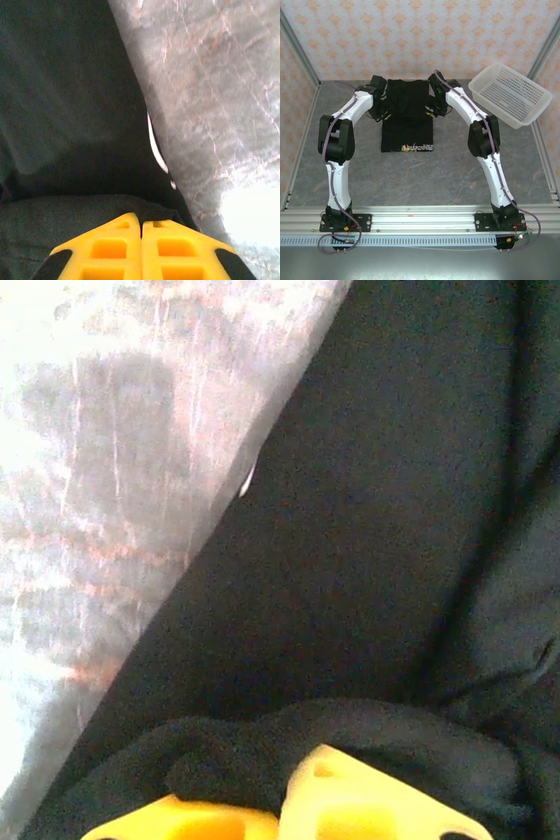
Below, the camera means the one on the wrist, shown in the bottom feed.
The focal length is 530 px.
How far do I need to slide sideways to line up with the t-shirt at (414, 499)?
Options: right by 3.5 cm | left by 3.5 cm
right by 3.5 cm
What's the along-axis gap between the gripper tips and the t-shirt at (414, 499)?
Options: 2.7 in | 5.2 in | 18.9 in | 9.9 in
2.7 in
